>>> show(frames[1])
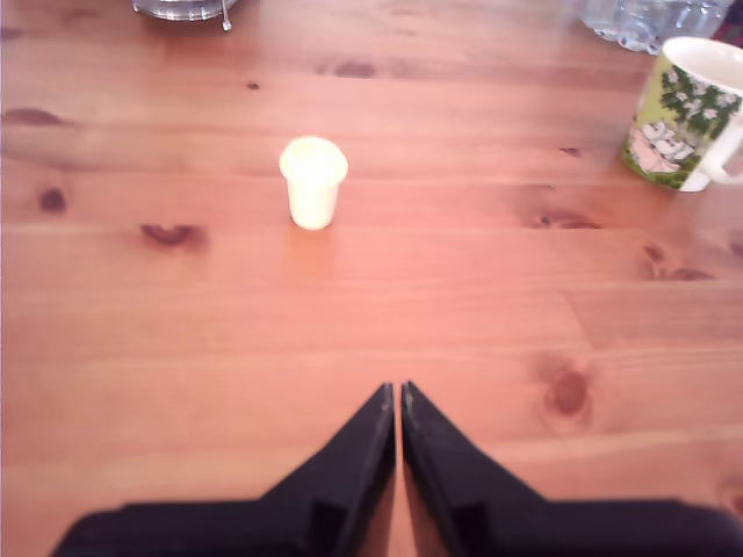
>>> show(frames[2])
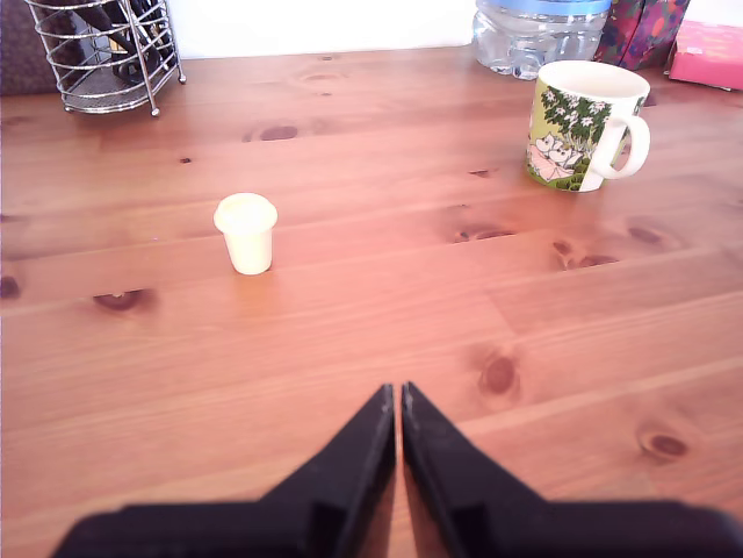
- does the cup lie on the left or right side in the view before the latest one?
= right
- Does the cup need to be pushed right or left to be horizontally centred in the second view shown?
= left
